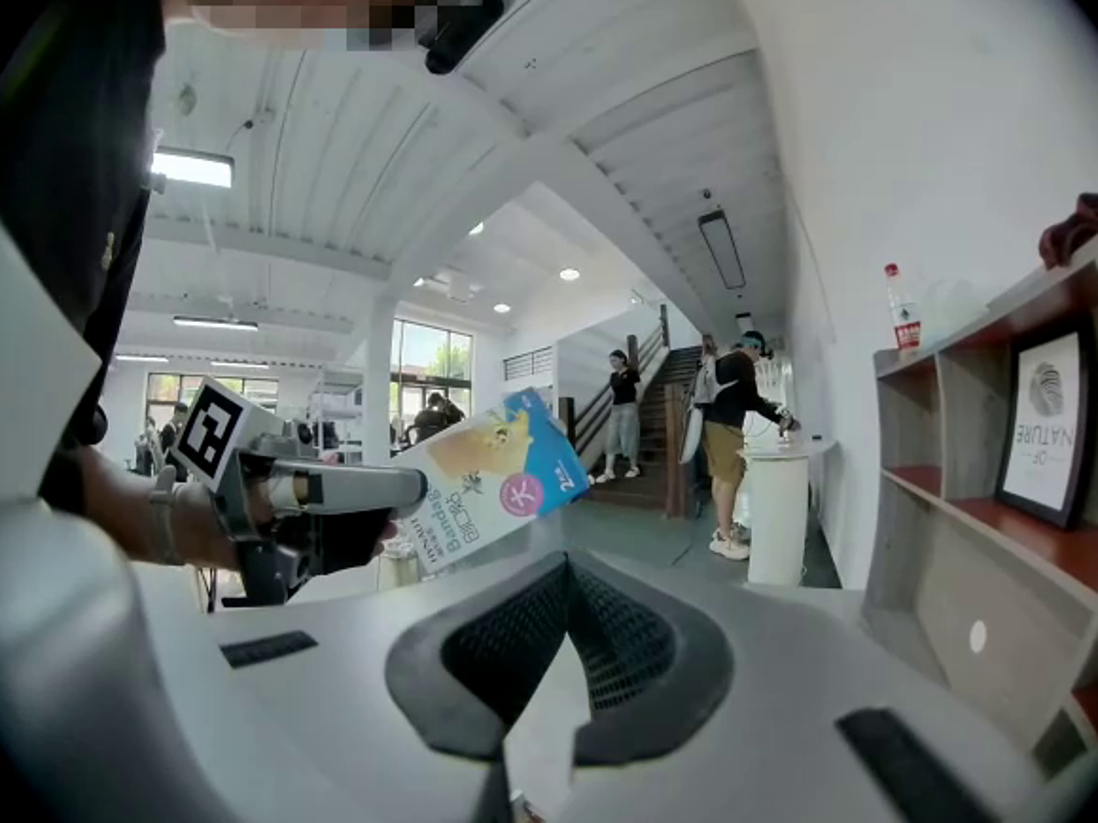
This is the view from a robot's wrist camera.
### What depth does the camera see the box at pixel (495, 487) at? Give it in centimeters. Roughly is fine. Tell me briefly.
The z-distance from the camera to the box at pixel (495, 487) is 20 cm.

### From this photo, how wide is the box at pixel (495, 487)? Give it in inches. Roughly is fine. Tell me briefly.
The estimated width of the box at pixel (495, 487) is 3 in.

